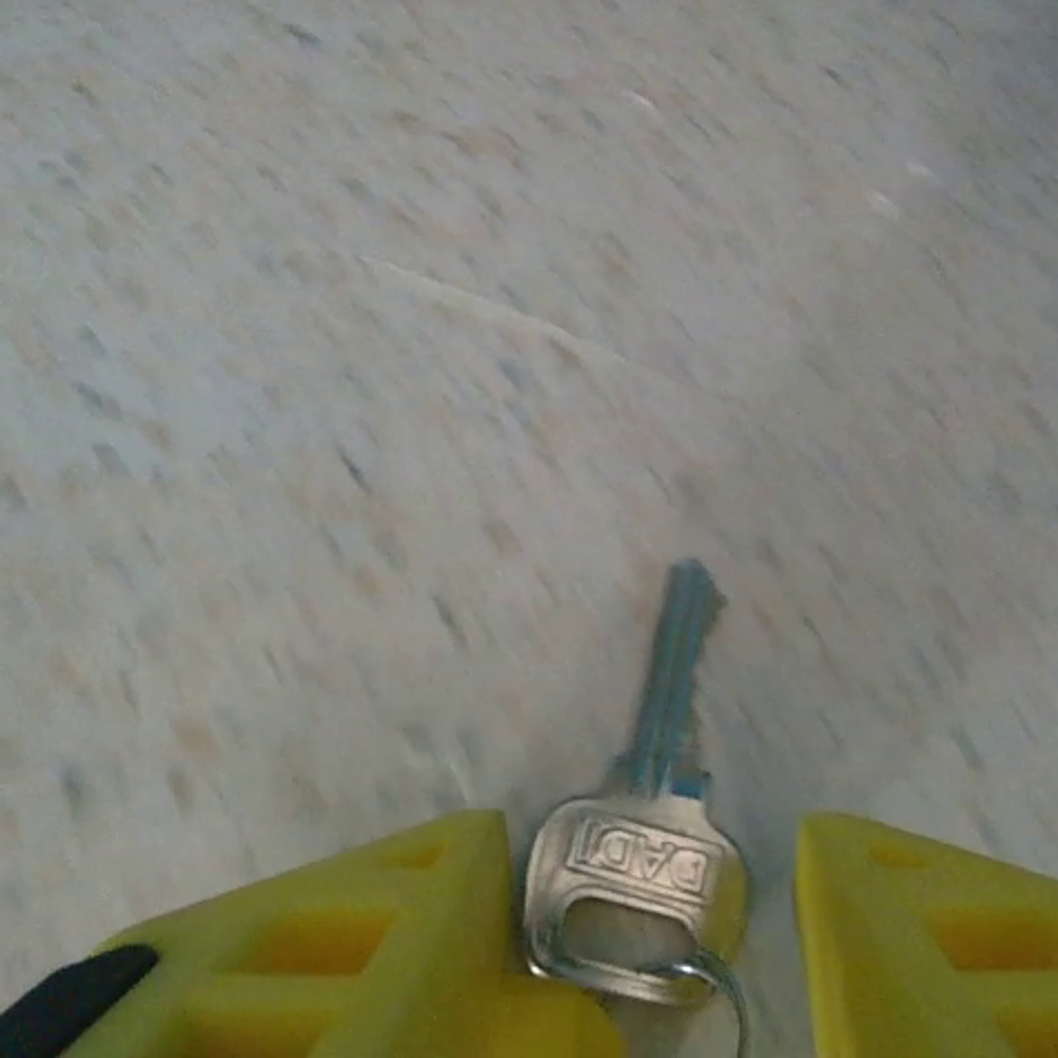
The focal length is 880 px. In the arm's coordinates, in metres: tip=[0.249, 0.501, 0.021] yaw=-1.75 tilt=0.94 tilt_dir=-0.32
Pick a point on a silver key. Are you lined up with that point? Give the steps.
Silver key: at (640, 845)
Where the gripper would land, going straight down: (637, 865)
Error right in the picture ≈ 0.000 m
Error up in the picture ≈ 0.003 m
Picture right, in the arm's axes = (cos(yaw), sin(yaw)) = (cos(-1.75), sin(-1.75)) = (-0.178, -0.984)
Picture up, in the arm's axes = (-sin(yaw), cos(yaw)) = (0.984, -0.178)
Move = error right × picture right + error up × picture up = 0.000 × (-0.178, -0.984) + 0.003 × (0.984, -0.178) = (0.003, -0.001) m
New position = tip + move = (0.249, 0.501) + (0.003, -0.001) = (0.252, 0.500) m
Distance to move = √(0.003² + (-0.001)²) = 0.003 m
Lined up (within 0.02 m)? 0.003 < 0.02, so yes
